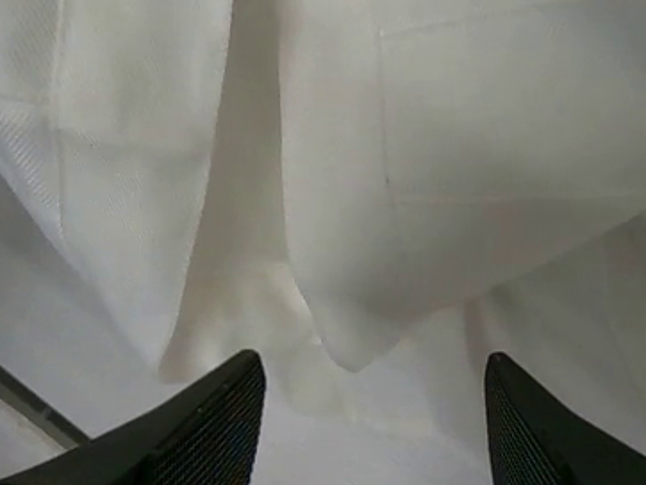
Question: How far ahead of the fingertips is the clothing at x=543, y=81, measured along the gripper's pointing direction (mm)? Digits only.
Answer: 42

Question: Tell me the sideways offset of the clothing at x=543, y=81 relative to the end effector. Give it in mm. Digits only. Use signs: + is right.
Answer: 35

